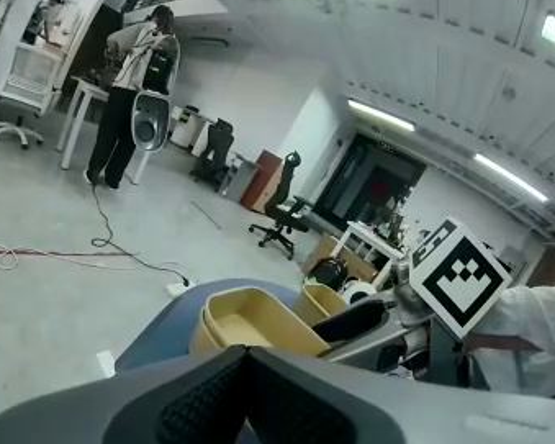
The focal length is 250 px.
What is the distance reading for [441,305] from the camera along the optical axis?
0.569 feet

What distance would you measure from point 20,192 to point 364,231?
109.67 inches

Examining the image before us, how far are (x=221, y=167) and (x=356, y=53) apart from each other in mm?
2629

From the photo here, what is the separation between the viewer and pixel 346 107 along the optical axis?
4684mm

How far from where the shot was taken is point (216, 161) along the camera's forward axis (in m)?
3.662

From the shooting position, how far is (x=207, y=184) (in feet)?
12.882

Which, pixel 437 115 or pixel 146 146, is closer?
pixel 146 146

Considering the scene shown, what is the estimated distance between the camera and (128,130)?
1692 mm

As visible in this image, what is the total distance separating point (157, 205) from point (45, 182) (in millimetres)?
993

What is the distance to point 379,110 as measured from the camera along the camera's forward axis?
3.608 m

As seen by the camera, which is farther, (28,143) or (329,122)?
(329,122)

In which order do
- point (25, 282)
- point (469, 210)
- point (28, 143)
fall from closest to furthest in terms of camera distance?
point (25, 282)
point (28, 143)
point (469, 210)

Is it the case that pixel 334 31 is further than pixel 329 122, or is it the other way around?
pixel 329 122

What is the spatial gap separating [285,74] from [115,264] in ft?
13.341

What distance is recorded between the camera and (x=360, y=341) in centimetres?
20.2

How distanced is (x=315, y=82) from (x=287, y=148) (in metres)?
1.162

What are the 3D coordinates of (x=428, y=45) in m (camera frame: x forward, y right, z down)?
(2.191, 1.675, -1.900)

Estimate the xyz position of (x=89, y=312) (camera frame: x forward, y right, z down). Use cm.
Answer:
(79.5, -75.7, 36.9)

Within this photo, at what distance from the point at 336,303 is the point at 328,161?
16.700 ft

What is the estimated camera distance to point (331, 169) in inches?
205.55

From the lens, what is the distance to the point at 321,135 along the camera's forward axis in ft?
14.973

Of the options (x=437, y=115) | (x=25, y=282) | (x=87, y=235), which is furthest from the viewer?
(x=437, y=115)

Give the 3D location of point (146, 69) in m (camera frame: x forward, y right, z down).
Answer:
(1.536, -0.952, -1.166)
